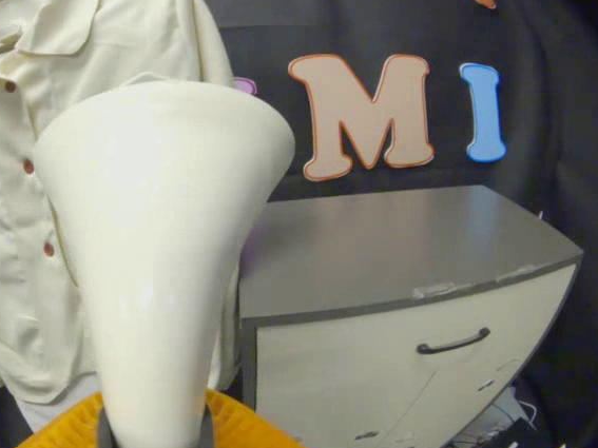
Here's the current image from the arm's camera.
Measured from the camera, the spot at pixel (140, 315) is 89 mm away.
In camera coordinates, the spot at pixel (364, 302) has a depth of 345 mm.
The spot at pixel (149, 255) lies at roughly 92 mm from the camera.
The spot at pixel (405, 266) is at a depth of 422 mm.
